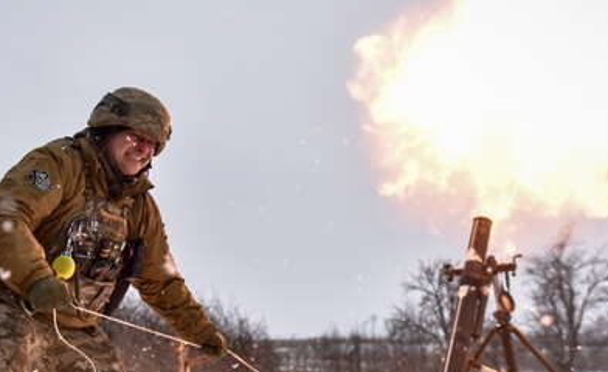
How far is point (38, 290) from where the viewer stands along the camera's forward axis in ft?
8.03

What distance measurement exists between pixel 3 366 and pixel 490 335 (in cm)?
452

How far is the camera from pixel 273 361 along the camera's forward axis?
18.7 metres

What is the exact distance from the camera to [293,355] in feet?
65.2

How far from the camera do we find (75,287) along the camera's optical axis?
10.3ft

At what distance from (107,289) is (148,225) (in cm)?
51

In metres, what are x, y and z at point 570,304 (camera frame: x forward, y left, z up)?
(39.36, -18.18, -8.26)

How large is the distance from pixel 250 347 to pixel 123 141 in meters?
16.1

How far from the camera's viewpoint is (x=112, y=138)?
3.44 m

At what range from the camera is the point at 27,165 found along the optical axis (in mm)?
2884

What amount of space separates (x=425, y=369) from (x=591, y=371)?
24.3m

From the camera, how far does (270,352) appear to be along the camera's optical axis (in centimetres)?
1898

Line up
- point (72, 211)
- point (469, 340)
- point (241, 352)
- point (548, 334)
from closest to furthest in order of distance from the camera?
point (72, 211) < point (469, 340) < point (241, 352) < point (548, 334)

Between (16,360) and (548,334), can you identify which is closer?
(16,360)

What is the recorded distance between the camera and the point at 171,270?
3855 millimetres

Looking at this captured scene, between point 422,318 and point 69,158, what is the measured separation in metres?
35.4

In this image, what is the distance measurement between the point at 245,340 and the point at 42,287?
56.0 feet

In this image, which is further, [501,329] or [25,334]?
[501,329]

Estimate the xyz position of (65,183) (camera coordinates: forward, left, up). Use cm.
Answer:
(307, 132, 1)

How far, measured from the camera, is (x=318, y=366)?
60.5 feet

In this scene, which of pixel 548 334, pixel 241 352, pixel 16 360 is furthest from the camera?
pixel 548 334

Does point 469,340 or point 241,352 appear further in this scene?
point 241,352

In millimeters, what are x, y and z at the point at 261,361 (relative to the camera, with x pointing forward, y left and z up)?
(18307, 1440, -5884)
